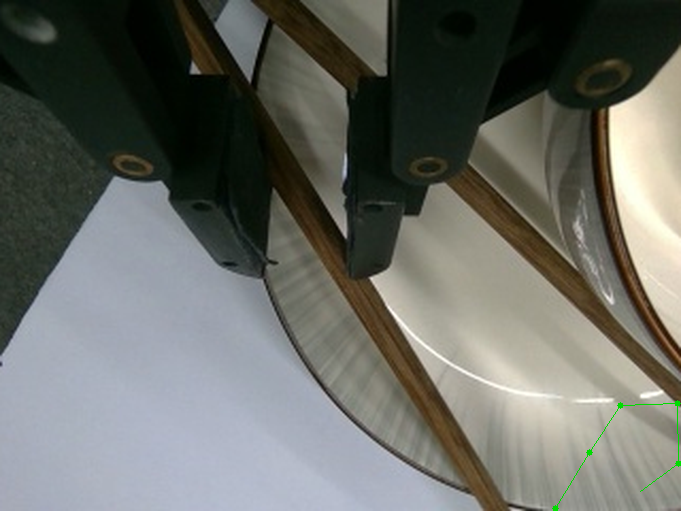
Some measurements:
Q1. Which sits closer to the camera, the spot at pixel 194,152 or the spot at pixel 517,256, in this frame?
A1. The spot at pixel 194,152

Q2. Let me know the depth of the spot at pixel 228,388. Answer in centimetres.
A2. Around 15.6cm

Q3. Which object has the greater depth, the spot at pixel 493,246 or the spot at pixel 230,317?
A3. The spot at pixel 230,317

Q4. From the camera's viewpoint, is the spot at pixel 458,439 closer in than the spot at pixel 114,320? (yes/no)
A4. Yes

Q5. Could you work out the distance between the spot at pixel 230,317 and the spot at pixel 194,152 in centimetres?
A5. Around 8.7cm

